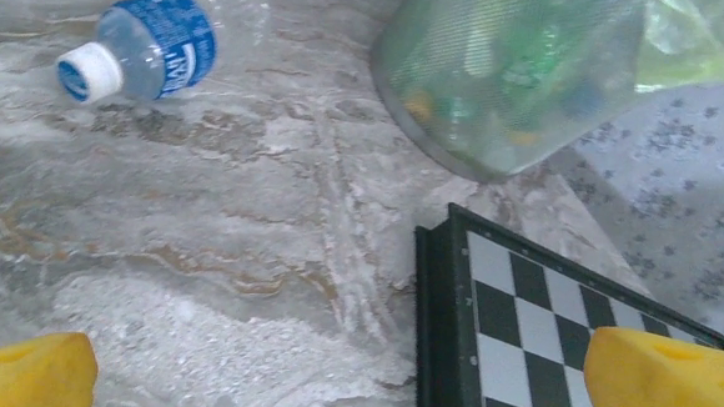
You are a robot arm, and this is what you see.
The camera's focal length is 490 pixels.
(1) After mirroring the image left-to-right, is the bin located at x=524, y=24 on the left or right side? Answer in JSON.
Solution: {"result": "left"}
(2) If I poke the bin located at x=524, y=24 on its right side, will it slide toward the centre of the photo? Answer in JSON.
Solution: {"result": "yes"}
